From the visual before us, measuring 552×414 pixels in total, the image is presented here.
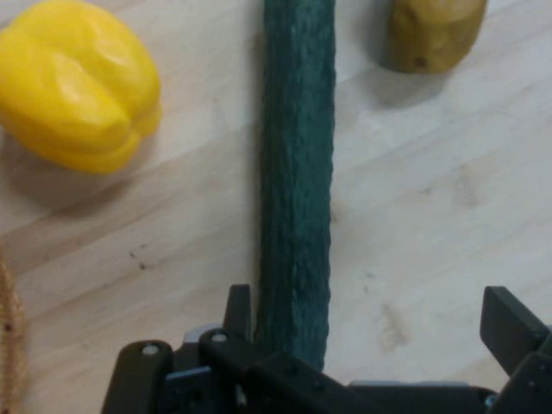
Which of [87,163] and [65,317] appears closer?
[87,163]

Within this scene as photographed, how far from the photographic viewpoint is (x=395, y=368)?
0.867 ft

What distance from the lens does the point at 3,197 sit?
28.2 cm

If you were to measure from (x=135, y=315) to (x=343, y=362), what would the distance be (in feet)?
0.358

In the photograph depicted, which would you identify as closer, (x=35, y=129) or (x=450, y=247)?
(x=35, y=129)

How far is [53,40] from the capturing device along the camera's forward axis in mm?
227

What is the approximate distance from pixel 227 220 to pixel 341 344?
0.288ft

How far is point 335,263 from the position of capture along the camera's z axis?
0.274 meters

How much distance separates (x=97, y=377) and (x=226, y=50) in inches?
7.39

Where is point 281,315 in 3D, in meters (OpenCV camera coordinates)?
(0.002, 0.050, 0.238)

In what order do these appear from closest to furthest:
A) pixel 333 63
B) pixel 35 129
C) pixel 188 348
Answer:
1. pixel 188 348
2. pixel 35 129
3. pixel 333 63

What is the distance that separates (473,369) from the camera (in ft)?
0.866

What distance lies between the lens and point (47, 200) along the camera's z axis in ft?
0.923

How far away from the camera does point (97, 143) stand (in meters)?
0.235

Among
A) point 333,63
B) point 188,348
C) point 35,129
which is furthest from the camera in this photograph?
point 333,63

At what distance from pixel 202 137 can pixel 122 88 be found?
0.206 ft

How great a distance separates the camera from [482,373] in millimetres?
264

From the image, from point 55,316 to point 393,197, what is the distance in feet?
0.613

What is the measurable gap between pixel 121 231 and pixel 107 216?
11mm

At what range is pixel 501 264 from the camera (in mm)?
274

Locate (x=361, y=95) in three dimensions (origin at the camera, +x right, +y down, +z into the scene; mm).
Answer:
(47, -62, 291)

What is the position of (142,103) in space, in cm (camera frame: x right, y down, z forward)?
(-6.2, -4.7, 24.1)
